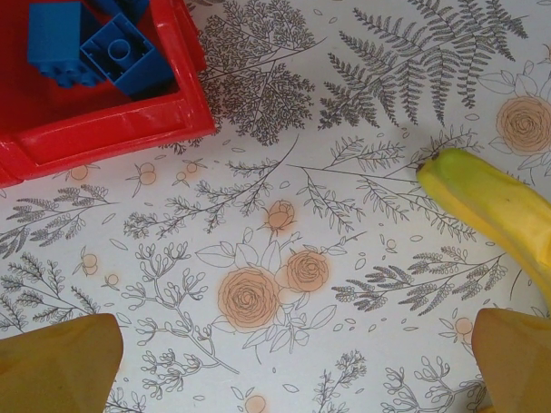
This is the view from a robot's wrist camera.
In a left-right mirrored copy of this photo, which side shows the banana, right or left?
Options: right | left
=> left
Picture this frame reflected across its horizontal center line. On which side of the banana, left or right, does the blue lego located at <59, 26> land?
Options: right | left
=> left
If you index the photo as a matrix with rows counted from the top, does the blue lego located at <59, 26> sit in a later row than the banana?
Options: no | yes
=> no
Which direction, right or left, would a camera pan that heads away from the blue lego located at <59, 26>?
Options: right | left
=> right
